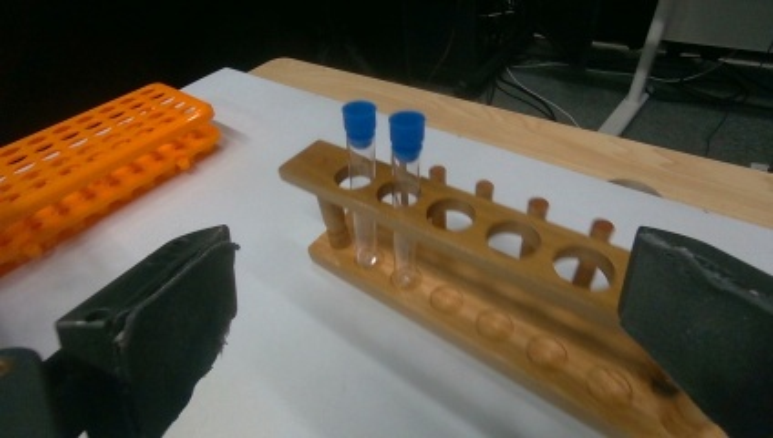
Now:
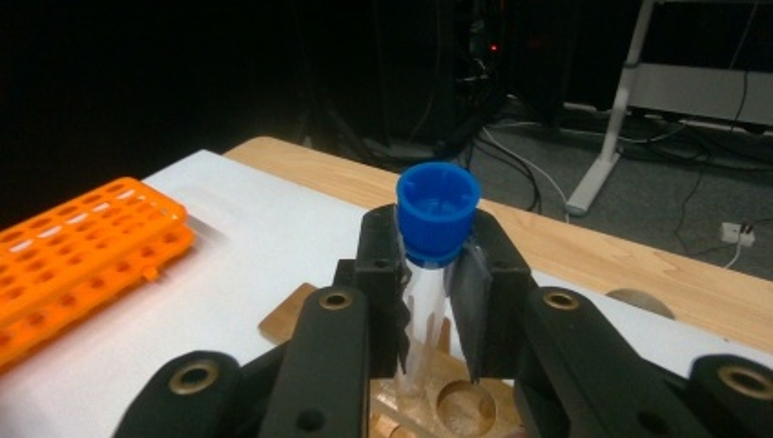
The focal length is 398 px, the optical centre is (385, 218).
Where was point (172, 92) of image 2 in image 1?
[192, 25]
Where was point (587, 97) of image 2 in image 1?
[620, 36]
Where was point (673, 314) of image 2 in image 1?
[661, 195]
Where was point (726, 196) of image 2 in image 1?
[760, 137]
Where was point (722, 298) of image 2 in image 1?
[714, 185]
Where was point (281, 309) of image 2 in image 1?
[298, 157]
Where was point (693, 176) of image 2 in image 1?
[726, 116]
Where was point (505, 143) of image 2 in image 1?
[529, 84]
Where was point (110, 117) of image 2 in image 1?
[134, 49]
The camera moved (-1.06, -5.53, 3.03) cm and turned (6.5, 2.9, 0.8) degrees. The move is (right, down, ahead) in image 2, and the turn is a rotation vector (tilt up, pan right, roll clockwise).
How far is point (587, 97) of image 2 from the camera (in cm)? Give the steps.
In image 1: (620, 36)
Lens distortion: small
With the camera's turn undone = (620, 36) rotated by (-6.5, -2.9, -0.8) degrees = (582, 89)
Disparity in y = 89 - 97 = -8 px, too small to triangulate
Depth ≈ 190.6 cm
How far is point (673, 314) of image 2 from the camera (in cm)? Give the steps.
In image 1: (661, 195)
Lens distortion: small
With the camera's turn undone = (661, 195) rotated by (-6.5, -2.9, -0.8) degrees = (632, 237)
Disparity in y = 237 - 314 = -77 px
Pixels from centre = 237 - 218 = 19 px
Depth = (focal length × move down - pixels from centre × move ahead) / disparity = (398 × (-5.53) - 19 × 3.03) / (-77) = (-2200.94 - 57.57) / (-77) = -2258.51 / (-77) = 29.3 cm
